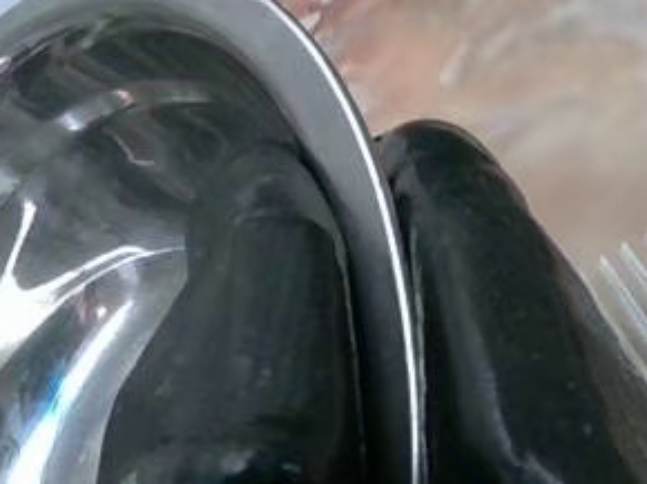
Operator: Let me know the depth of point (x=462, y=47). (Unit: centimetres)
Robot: The depth is 33.7 centimetres.
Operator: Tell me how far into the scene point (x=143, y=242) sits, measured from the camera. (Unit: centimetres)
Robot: 16.3 centimetres or so.
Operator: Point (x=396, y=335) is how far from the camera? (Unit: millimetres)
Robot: Maybe 67 millimetres.
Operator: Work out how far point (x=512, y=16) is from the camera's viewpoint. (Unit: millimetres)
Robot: It's 328 millimetres away.
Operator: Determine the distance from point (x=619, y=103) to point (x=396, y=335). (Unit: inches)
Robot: Just about 8.1 inches.
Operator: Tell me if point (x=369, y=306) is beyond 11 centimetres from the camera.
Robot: no
